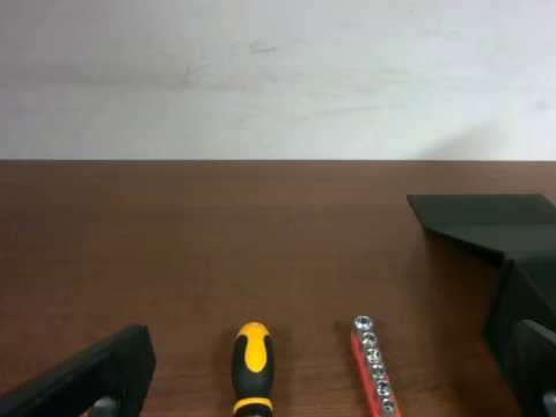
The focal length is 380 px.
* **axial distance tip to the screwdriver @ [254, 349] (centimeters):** 12
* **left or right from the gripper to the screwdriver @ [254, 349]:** left
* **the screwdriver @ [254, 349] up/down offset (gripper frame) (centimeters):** down 13
